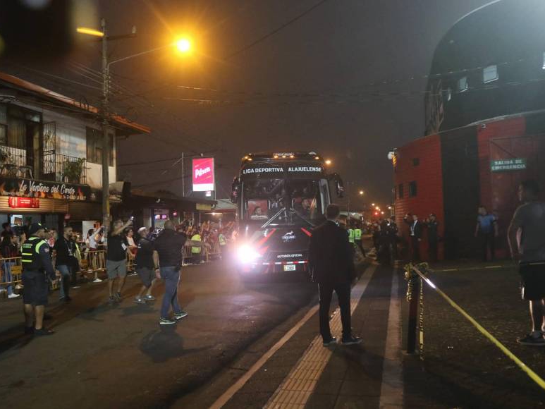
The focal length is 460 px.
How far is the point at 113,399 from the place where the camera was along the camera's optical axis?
14.9ft

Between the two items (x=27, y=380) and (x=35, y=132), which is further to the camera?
(x=35, y=132)

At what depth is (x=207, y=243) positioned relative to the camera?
73.5 feet

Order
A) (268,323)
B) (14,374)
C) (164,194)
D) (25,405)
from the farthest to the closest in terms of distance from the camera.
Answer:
(164,194) → (268,323) → (14,374) → (25,405)

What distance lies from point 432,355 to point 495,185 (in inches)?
536

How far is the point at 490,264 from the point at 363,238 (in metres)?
36.0

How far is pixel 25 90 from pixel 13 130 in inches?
65.0

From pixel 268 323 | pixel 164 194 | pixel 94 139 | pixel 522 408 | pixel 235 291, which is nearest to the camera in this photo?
pixel 522 408

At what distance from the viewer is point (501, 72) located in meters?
23.2

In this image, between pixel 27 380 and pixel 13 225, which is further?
pixel 13 225

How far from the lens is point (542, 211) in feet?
17.9

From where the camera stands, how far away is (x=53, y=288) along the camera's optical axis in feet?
42.0

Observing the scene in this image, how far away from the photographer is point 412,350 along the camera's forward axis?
17.3 feet

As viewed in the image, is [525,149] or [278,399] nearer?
[278,399]

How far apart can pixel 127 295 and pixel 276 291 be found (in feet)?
11.9

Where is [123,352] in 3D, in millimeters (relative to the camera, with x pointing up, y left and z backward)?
(-2004, 2028, -6212)

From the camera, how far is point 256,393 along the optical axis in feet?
14.7

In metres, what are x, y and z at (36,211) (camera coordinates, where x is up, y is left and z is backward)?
(-0.26, 9.15, -17.72)

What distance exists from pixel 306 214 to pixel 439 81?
24028 mm

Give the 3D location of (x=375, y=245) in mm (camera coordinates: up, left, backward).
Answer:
(-1804, -4572, -20439)

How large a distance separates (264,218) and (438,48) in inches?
906

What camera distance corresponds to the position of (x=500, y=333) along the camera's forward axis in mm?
5970

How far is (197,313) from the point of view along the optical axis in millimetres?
8631
